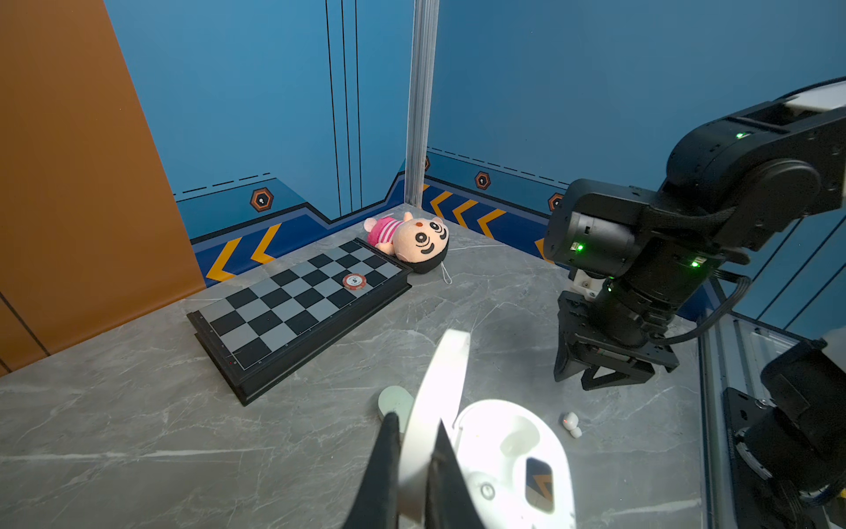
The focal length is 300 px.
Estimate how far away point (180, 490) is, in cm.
28.9
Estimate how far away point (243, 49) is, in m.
0.472
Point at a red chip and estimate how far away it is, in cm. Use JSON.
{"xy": [354, 281], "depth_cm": 50.8}
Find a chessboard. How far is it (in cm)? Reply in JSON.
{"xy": [265, 329], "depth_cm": 41.1}
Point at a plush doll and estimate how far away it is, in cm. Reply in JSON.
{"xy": [415, 239], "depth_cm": 56.3}
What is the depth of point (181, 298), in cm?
52.7
